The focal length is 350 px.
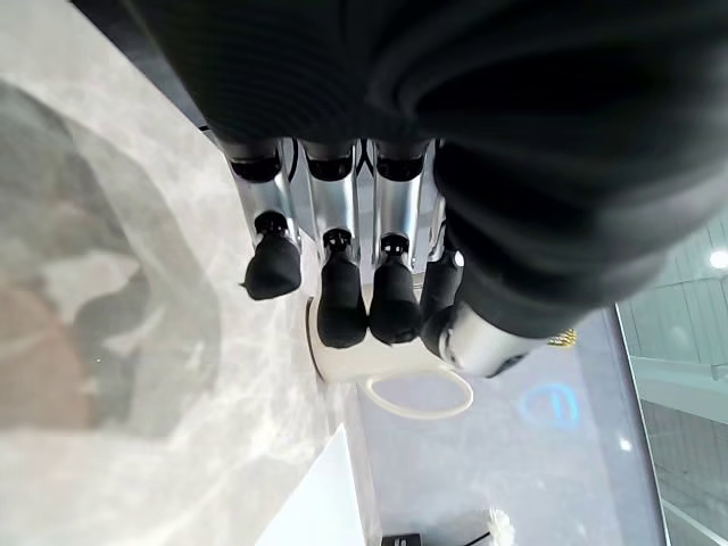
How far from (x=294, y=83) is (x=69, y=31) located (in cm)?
11.0

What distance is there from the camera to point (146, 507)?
0.11 m

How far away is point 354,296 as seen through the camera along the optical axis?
0.13 m

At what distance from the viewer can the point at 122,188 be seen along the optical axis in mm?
125

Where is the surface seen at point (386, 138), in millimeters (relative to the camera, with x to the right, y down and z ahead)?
(4, -31, 73)

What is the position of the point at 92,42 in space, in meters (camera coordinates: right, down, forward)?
(-0.096, -0.087, 0.124)

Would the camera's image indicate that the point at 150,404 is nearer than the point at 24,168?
No

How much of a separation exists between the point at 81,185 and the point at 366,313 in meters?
0.10

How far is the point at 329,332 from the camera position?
0.12 m

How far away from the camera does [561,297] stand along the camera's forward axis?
0.07m

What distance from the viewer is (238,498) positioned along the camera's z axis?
0.570ft

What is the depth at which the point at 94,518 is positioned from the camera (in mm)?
94

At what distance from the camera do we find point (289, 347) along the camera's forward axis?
29.6cm

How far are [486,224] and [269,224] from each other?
8.4 centimetres

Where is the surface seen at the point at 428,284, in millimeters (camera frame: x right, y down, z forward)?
(22, -3, 129)

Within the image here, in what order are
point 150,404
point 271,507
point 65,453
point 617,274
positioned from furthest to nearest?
point 271,507 > point 150,404 > point 65,453 > point 617,274

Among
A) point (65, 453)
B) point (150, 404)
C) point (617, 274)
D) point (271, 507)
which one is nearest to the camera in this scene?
point (617, 274)

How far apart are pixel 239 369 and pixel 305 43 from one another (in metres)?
0.17

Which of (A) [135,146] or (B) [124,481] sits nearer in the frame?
(B) [124,481]

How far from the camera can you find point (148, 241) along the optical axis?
0.14 m

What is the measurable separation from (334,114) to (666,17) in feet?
0.16

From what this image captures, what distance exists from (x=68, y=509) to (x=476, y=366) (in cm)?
11.1

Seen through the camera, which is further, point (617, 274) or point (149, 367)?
point (149, 367)
